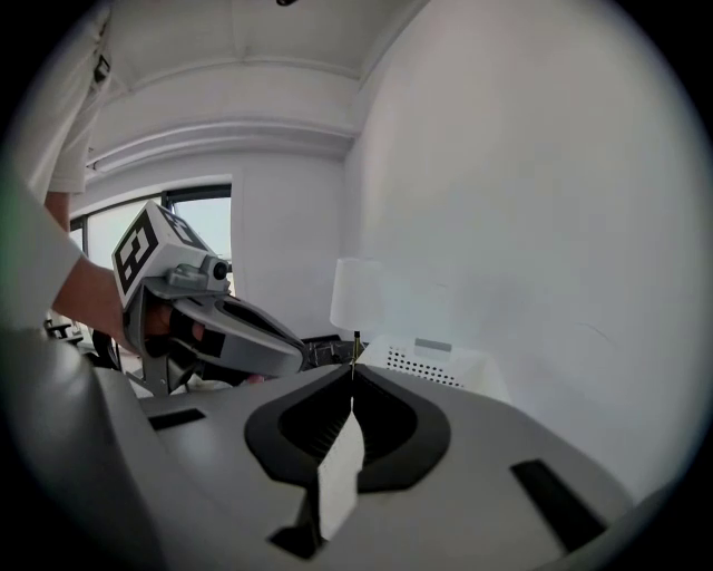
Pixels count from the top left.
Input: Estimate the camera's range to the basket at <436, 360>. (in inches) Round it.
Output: 13 in.
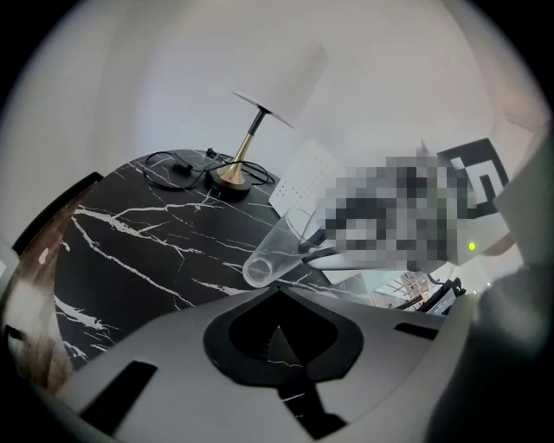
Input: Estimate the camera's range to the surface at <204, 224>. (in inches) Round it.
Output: 9 in.
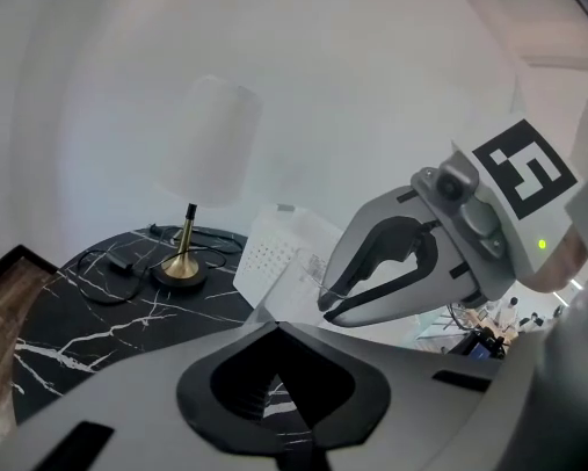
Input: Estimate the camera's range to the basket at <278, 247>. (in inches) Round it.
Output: 12 in.
